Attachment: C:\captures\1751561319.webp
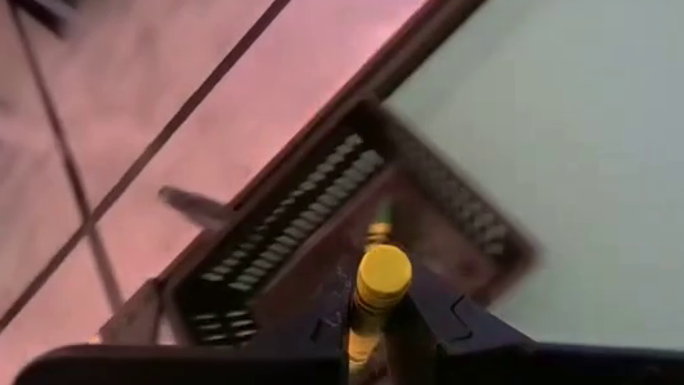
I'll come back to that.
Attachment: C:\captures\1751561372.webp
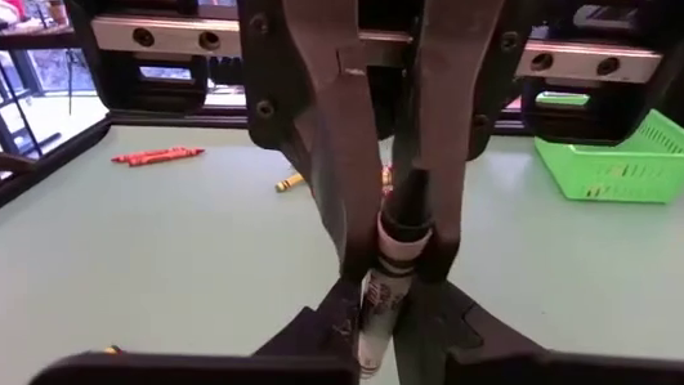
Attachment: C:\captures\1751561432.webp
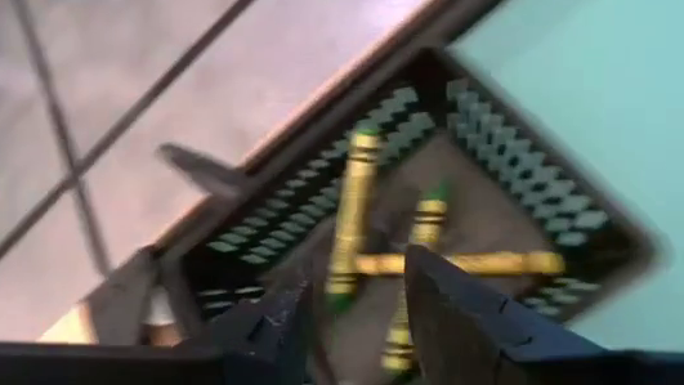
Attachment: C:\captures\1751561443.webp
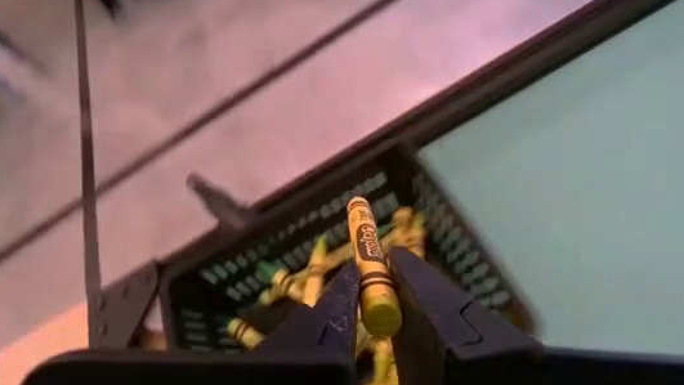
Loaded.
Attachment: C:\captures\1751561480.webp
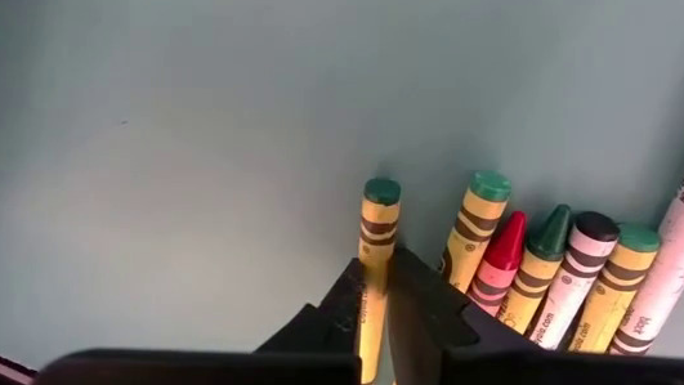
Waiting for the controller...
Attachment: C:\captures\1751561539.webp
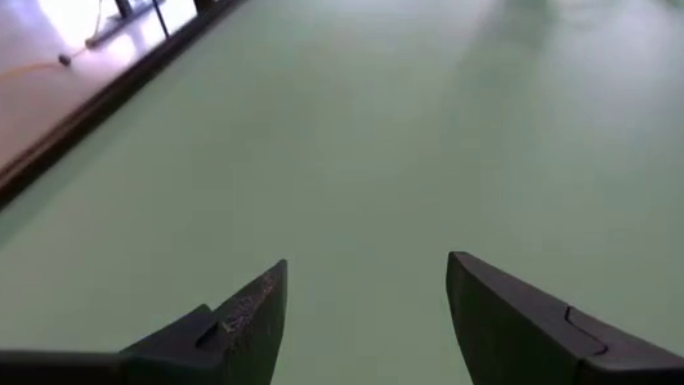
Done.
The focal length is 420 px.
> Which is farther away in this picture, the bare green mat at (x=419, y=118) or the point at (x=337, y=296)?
the bare green mat at (x=419, y=118)
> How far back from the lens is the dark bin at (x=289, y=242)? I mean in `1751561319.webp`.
0.24 meters
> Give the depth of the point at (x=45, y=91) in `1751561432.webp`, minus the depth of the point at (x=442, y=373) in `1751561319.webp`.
1.92 meters
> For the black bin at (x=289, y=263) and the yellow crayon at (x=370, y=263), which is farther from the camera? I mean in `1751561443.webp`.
the black bin
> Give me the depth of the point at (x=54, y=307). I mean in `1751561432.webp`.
1.54 meters
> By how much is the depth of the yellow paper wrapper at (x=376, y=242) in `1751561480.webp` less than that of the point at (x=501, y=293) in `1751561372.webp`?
0.21 meters
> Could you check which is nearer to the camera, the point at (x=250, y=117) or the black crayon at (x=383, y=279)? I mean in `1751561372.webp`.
the black crayon at (x=383, y=279)
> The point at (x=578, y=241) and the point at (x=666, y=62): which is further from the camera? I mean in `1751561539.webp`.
the point at (x=666, y=62)
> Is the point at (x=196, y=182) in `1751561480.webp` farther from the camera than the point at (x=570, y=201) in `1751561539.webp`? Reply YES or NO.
NO
